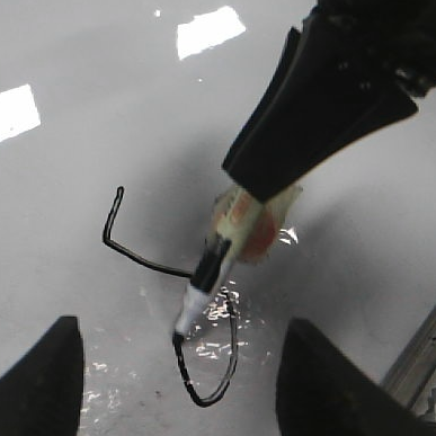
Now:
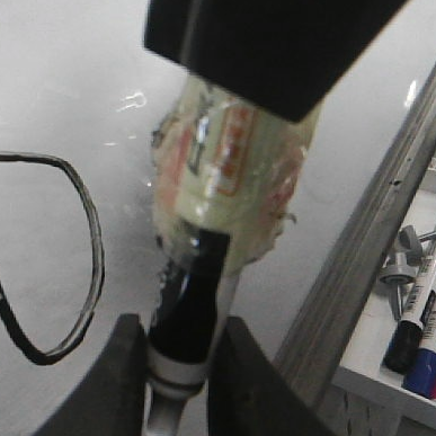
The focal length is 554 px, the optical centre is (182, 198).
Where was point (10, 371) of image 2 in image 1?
[183, 405]
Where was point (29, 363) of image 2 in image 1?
[193, 403]
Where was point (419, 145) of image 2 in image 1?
out of view
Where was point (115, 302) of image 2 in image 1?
[242, 378]
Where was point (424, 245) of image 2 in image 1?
out of view
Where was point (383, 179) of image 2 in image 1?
[424, 334]
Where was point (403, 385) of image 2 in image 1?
out of view
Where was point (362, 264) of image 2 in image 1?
[404, 391]
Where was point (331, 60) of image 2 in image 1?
moved
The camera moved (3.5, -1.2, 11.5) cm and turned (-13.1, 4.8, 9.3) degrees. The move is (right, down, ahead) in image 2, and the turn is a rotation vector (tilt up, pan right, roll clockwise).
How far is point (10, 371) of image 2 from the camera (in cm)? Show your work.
Same point in image 1: (183, 405)
Lens distortion: small
With the camera's turn undone = (183, 405) rotated by (13.1, -4.8, -9.3) degrees = (159, 271)
Disparity in x = 159 − 10 = 149 px
Pixels from centre = 159 − 182 = -23 px
Depth = (focal length × move right − pixels from centre × move ahead) / disparity = (554 × 3.5 − (-23) × 11.5) / 149 = (1939 − (-264.5)) / 149 = 2203.5 / 149 = 14.8 cm
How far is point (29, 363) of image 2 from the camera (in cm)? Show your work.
Same point in image 1: (193, 403)
Lens distortion: small
With the camera's turn undone = (193, 403) rotated by (13.1, -4.8, -9.3) degrees = (168, 268)
Disparity in x = 168 − 29 = 139 px
Pixels from centre = 168 − 182 = -14 px
Depth = (focal length × move right − pixels from centre × move ahead) / disparity = (554 × 3.5 − (-14) × 11.5) / 139 = (1939 − (-161)) / 139 = 2100 / 139 = 15.1 cm
